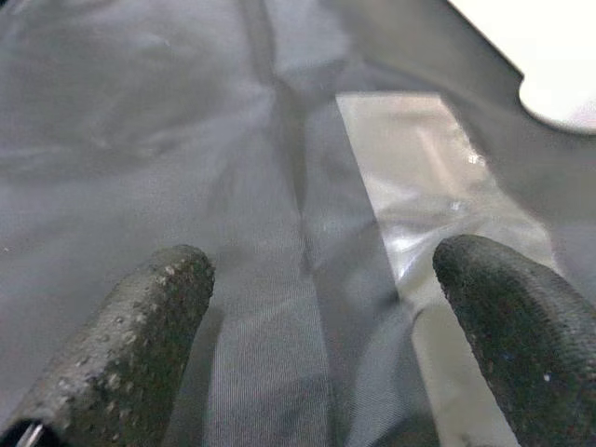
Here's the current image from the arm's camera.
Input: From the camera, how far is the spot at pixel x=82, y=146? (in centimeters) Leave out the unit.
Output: 17
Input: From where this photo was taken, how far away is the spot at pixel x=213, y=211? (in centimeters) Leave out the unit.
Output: 15
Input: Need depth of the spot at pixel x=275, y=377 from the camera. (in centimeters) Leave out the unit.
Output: 11
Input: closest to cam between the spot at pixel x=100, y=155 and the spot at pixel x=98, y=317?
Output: spot at pixel x=98, y=317
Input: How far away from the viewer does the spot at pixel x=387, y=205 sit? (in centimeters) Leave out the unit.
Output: 16
